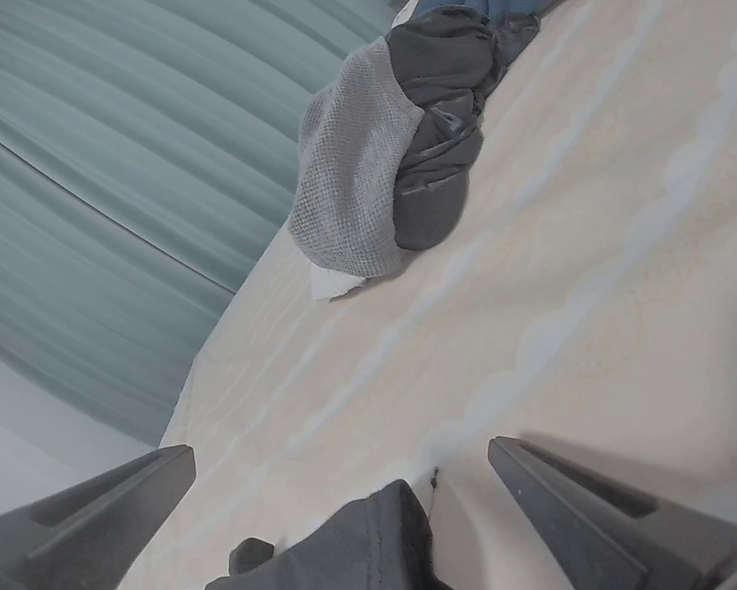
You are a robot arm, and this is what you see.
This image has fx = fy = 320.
Depth ordering question: the surface at x=94, y=152 in front of the surface at x=340, y=116 relative to the camera? (Y/N)
N.

For this image, is the camera closer to the surface at x=194, y=320 or not, when compared with the surface at x=198, y=20? (Y/N)
N.

Is it the surface at x=435, y=155 or the surface at x=242, y=159 that's closer to the camera? Reply in plain English.
The surface at x=435, y=155 is closer to the camera.

Has the surface at x=567, y=198 got more than 60 mm of space between it and the camera? (Y/N)
Y.

Straight-line distance, the surface at x=567, y=198 to the surface at x=242, y=159? Reply in plain English.
roughly 1420 mm

